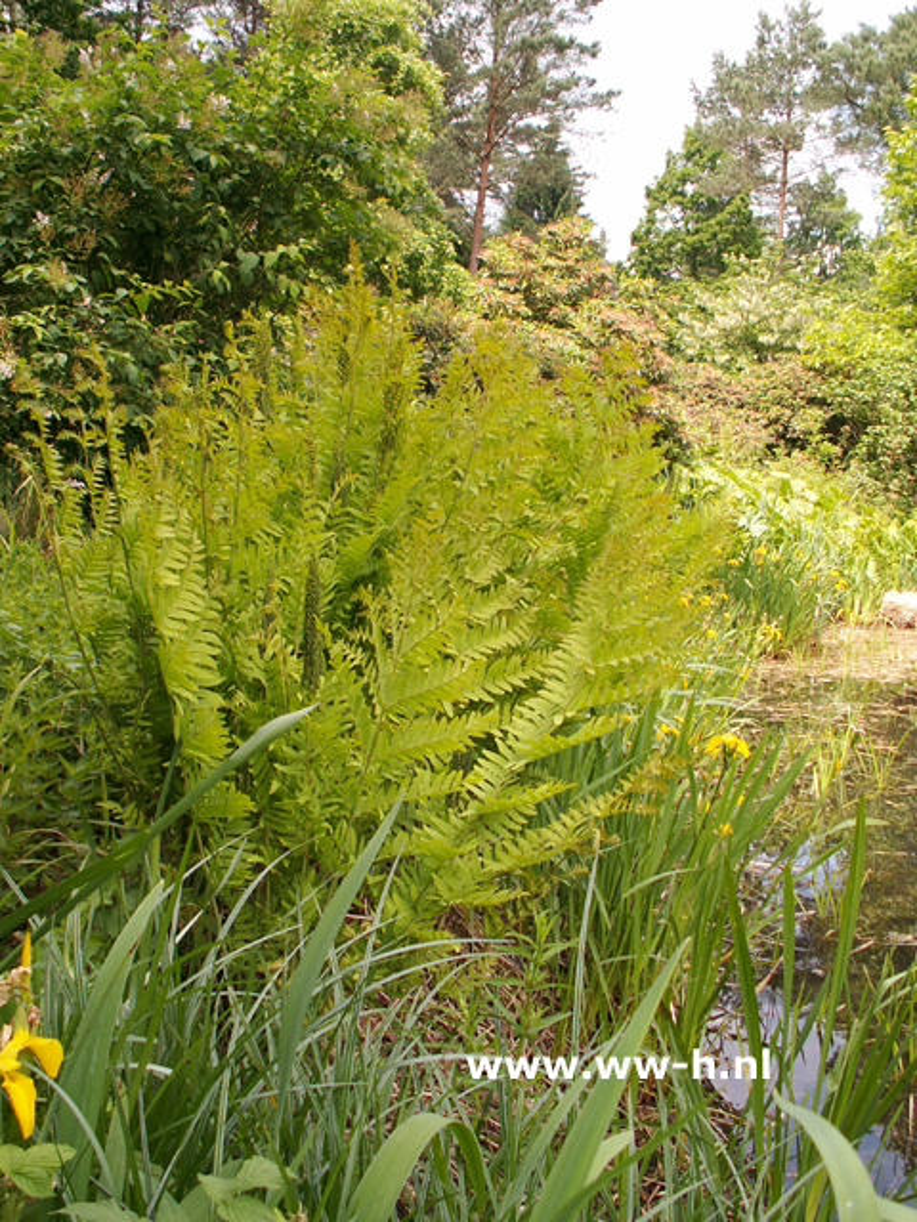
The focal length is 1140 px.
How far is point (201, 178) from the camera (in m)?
4.53
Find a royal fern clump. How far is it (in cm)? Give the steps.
Pixel: (373, 596)
Endpoints: (58, 568), (688, 625)
Size in pixels = √((688 − 58)² + (625 − 568)²) = 633 px
Actual size ≈ 166.5 cm
Distance from the camera = focal length × actual size ÷ size in pixels = 1140 × 166.5 ÷ 633 = 299.9 cm
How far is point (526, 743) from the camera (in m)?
2.91
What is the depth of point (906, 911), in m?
3.34
